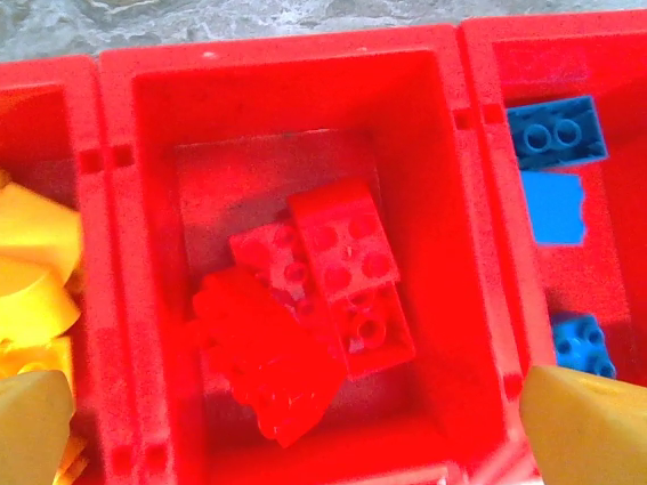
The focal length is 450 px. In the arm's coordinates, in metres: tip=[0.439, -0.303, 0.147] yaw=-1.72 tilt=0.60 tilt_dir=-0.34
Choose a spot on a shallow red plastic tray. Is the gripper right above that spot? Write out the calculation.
Shallow red plastic tray: pixel (120, 294)
Where the gripper would land: (266, 346)
Gap right in the picture ≈ -0.047 m
Gap up in the picture ≈ 0.020 m
Picture right, in the arm's axes = (cos(yaw), sin(yaw)) = (cos(-1.72), sin(-1.72)) = (-0.149, -0.989)
Picture up, in the arm's axes = (-sin(yaw), cos(yaw)) = (0.989, -0.149)
Move = gap right × picture right + gap up × picture up = -0.047 × (-0.149, -0.989) + 0.020 × (0.989, -0.149) = (0.027, 0.044) m
New position = tip + move = (0.439, -0.303) + (0.027, 0.044) = (0.466, -0.259) m
Distance to move = √(0.027² + 0.044²) = 0.052 m
Lined up (within 0.02 m)? 0.052 ≥ 0.02, so no
